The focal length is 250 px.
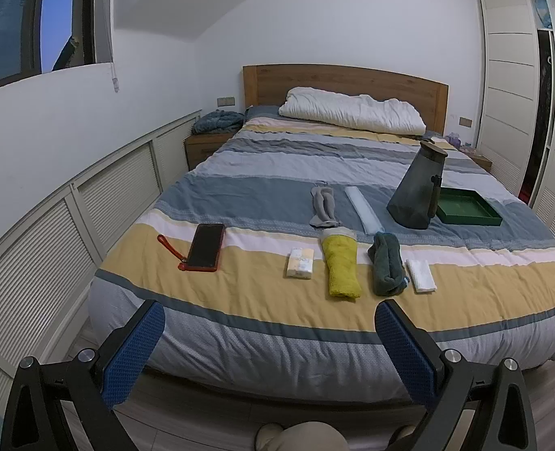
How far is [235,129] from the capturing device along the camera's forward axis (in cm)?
202.0

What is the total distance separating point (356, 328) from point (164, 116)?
1821 mm

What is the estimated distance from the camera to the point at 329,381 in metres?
0.404

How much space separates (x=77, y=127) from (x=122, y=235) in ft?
2.376

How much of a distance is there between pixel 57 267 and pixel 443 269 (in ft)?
4.691

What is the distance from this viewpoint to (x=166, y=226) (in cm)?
65.7

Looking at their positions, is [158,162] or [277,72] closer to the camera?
[158,162]

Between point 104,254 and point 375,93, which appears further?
point 375,93

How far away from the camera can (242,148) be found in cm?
130.2

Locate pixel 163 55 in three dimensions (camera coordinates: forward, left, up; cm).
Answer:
(138.9, 81.6, 126.3)

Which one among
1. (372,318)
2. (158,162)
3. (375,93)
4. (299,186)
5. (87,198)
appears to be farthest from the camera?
(375,93)

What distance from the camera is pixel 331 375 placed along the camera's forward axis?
0.400m

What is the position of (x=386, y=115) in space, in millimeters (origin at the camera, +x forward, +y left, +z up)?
(1574, -796, 798)

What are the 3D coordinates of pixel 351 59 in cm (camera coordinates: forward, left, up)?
(177.4, -65.4, 144.7)

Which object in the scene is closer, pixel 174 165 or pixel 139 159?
pixel 139 159

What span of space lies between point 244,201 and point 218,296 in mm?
376

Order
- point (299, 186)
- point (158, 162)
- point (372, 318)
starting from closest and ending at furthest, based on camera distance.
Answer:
point (372, 318), point (299, 186), point (158, 162)

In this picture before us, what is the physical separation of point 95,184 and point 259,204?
95.4 cm

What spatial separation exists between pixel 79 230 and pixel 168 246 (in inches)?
30.16

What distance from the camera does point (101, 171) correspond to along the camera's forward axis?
1.095 metres

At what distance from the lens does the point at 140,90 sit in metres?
1.244

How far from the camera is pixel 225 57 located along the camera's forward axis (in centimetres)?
187.8

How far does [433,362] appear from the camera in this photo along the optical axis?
2.54 inches
